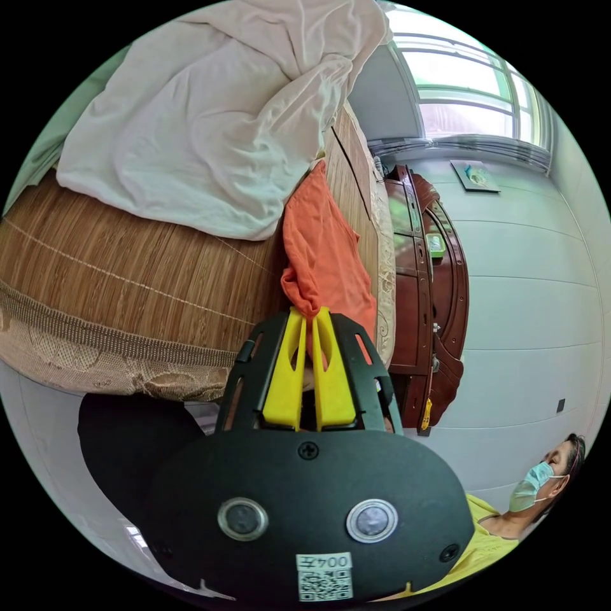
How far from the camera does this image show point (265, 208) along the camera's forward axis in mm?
178

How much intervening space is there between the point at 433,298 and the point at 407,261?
0.334 meters

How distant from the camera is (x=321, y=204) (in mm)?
294

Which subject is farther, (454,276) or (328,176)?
(454,276)

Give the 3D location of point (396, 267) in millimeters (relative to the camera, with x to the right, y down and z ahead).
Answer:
(608, -296, 1118)

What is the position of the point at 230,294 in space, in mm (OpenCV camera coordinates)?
(-76, -16, 167)

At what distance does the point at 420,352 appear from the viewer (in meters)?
0.953

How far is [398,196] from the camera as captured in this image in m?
1.279

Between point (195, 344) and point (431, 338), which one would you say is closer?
point (195, 344)

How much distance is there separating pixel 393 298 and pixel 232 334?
3.351 ft

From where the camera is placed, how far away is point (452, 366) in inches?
37.22

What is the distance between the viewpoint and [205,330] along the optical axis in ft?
0.467

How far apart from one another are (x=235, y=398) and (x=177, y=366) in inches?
3.68

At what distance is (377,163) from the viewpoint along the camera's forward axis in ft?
4.142

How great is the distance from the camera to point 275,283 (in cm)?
22.7

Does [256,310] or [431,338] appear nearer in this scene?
[256,310]

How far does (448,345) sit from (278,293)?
4.295 feet

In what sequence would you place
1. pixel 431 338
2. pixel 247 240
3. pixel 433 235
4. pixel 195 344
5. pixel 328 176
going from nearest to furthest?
pixel 195 344
pixel 247 240
pixel 328 176
pixel 431 338
pixel 433 235

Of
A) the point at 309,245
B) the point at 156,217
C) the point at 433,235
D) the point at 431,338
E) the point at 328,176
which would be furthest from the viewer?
the point at 433,235

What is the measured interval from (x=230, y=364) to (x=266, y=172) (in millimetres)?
219

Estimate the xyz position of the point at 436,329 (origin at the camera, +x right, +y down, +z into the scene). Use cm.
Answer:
(87.1, 12.3, 102.4)

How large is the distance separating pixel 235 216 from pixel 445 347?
1386 millimetres

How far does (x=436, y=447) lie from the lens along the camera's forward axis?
2.841 feet
